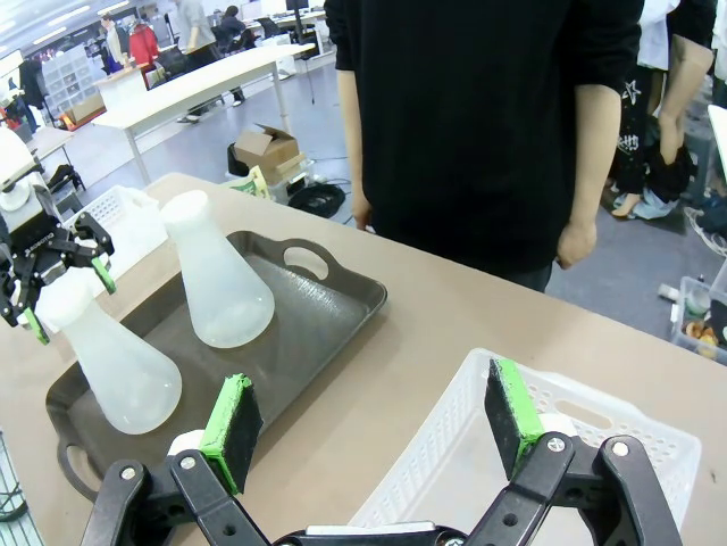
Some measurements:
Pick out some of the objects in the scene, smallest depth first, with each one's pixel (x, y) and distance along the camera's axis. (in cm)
1. white plastic basket: [451, 471]; 32.7 cm
2. white plastic flask: [135, 386]; 36.6 cm
3. white plastic flask: [230, 305]; 42.8 cm
4. dark gray tray: [314, 320]; 47.9 cm
5. white plastic basket: [133, 223]; 58.7 cm
6. clear plastic bin: [692, 291]; 123.2 cm
7. white table: [163, 104]; 155.3 cm
8. white table: [47, 140]; 175.1 cm
9. cardboard box: [268, 149]; 214.8 cm
10. clear plastic bin: [56, 87]; 442.5 cm
11. cardboard box: [93, 104]; 477.9 cm

